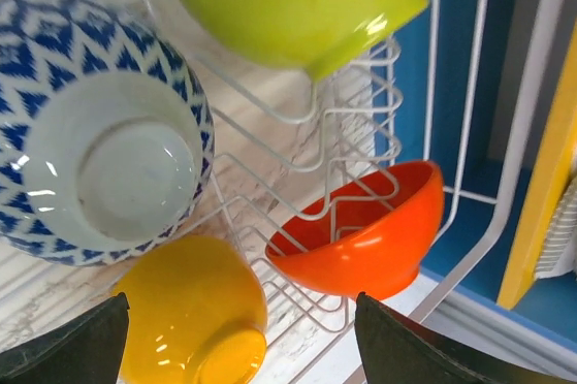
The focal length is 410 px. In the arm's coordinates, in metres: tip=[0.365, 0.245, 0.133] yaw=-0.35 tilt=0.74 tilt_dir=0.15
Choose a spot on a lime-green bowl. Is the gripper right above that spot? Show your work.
Lime-green bowl: pixel (314, 36)
Going straight down, the gripper lands at: (107, 202)
Error right in the picture: about 0.050 m
Error up in the picture: about 0.087 m
Picture right, in the arm's axes = (cos(yaw), sin(yaw)) = (cos(-0.35), sin(-0.35)) = (0.939, -0.343)
Picture up, in the arm's axes = (-sin(yaw), cos(yaw)) = (0.343, 0.939)
Move = error right * picture right + error up * picture up = 0.050 * (0.939, -0.343) + 0.087 * (0.343, 0.939) = (0.077, 0.065) m
Goal = tip + move = (0.365, 0.245) + (0.077, 0.065) = (0.442, 0.310) m
Length of the move = sqrt(0.077^2 + 0.065^2) = 0.101 m
Lined up (within 0.02 m)? 0.101 >= 0.02, so no
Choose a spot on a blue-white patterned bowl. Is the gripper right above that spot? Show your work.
Blue-white patterned bowl: pixel (68, 121)
Going straight down, the gripper lands at: (107, 202)
Error right in the picture: about -0.034 m
Error up in the picture: about 0.065 m
Picture right, in the arm's axes = (cos(yaw), sin(yaw)) = (cos(-0.35), sin(-0.35)) = (0.939, -0.343)
Picture up, in the arm's axes = (-sin(yaw), cos(yaw)) = (0.343, 0.939)
Move = error right * picture right + error up * picture up = -0.034 * (0.939, -0.343) + 0.065 * (0.343, 0.939) = (-0.010, 0.073) m
Goal = tip + move = (0.365, 0.245) + (-0.010, 0.073) = (0.355, 0.318) m
Length of the move = sqrt((-0.010)^2 + 0.073^2) = 0.074 m
Lined up (within 0.02 m)? 0.074 >= 0.02, so no
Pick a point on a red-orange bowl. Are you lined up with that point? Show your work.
Red-orange bowl: pixel (374, 260)
Going straight down, the gripper lands at: (107, 202)
Error right in the picture: about 0.090 m
Error up in the picture: about -0.017 m
Picture right, in the arm's axes = (cos(yaw), sin(yaw)) = (cos(-0.35), sin(-0.35)) = (0.939, -0.343)
Picture up, in the arm's axes = (-sin(yaw), cos(yaw)) = (0.343, 0.939)
Move = error right * picture right + error up * picture up = 0.090 * (0.939, -0.343) + (-0.017) * (0.343, 0.939) = (0.079, -0.047) m
Goal = tip + move = (0.365, 0.245) + (0.079, -0.047) = (0.444, 0.198) m
Length of the move = sqrt(0.079^2 + (-0.047)^2) = 0.092 m
Lined up (within 0.02 m)? 0.092 >= 0.02, so no
